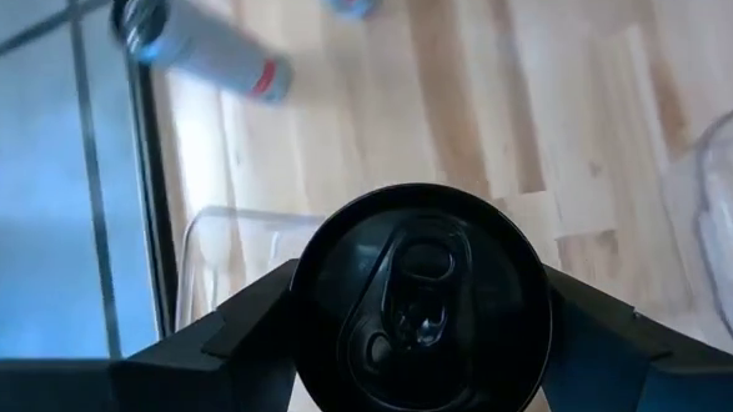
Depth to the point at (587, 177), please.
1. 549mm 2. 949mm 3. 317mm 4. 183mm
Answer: 3
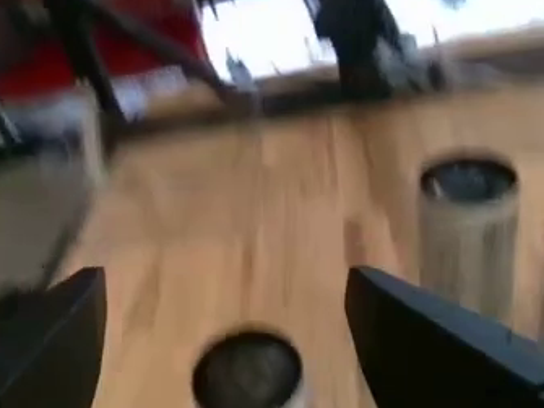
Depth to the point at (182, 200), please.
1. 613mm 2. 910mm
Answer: 1
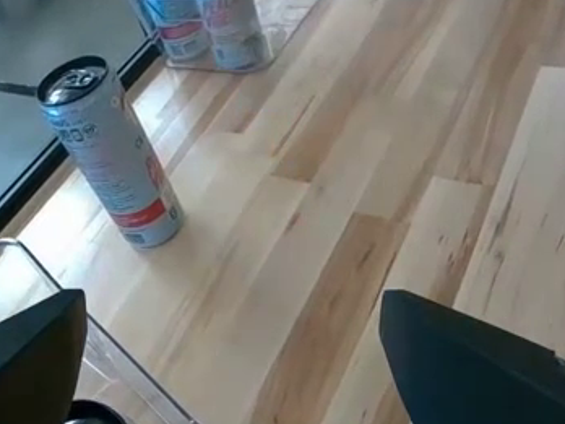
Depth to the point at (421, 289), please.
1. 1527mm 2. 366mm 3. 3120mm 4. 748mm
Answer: 2
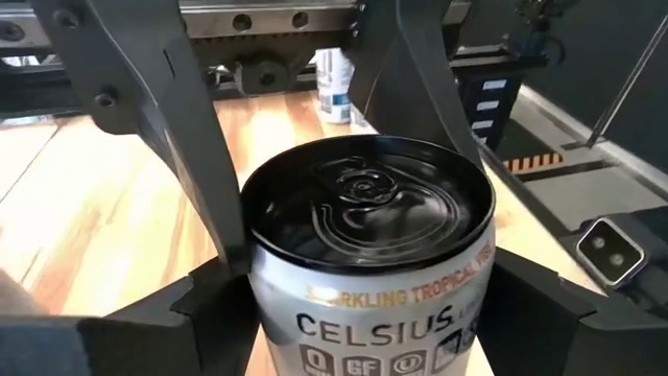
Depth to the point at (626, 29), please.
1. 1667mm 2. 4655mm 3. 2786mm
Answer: 1
